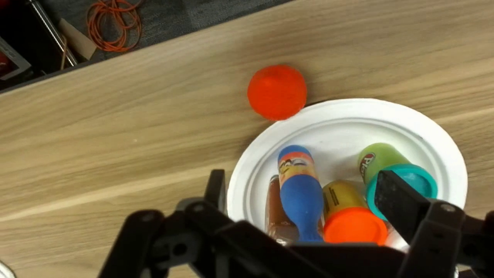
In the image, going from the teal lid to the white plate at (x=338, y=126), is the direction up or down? Up
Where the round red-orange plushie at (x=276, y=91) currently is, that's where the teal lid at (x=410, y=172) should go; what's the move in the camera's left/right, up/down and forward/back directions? 3.9 in to the left, 2.3 in up and 0.3 in back
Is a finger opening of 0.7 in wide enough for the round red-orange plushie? No
